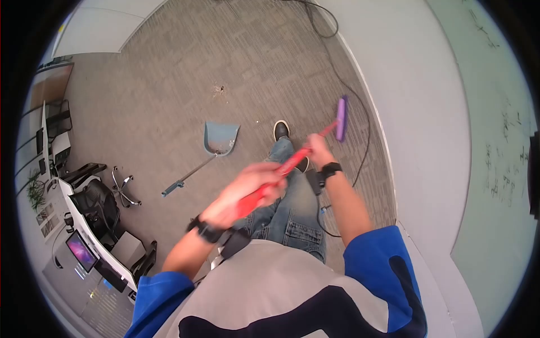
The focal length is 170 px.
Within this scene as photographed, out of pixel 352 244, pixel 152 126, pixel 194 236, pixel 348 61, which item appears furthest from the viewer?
pixel 152 126

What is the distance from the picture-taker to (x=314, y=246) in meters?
0.463

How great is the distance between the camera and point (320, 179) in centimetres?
44.4

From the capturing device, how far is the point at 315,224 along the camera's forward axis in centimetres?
51.8

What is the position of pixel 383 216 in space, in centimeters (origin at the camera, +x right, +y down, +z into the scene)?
(95.2, 37.0, 134.4)

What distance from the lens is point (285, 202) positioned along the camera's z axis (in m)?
0.642

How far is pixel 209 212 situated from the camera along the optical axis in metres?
0.251

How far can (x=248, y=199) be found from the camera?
9.97 inches

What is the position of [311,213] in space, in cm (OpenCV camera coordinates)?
(10.9, 12.6, 56.2)

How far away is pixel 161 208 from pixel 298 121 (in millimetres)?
1700

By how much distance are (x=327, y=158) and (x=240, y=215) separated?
0.286m

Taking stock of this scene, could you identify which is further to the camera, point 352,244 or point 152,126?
point 152,126

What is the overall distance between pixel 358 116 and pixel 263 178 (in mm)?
1071

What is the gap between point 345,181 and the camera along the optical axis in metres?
0.386

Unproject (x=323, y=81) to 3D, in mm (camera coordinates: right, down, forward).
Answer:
(296, -625, 1000)

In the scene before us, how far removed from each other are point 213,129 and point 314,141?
3.090 feet

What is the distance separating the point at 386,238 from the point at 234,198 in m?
0.275

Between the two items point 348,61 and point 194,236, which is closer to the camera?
point 194,236

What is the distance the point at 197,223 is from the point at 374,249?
11.91 inches

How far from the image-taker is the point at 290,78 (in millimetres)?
1013

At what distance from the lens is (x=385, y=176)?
47.48 inches

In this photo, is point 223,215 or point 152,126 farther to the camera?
point 152,126

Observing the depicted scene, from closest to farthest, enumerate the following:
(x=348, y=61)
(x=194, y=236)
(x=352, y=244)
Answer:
(x=194, y=236) → (x=352, y=244) → (x=348, y=61)
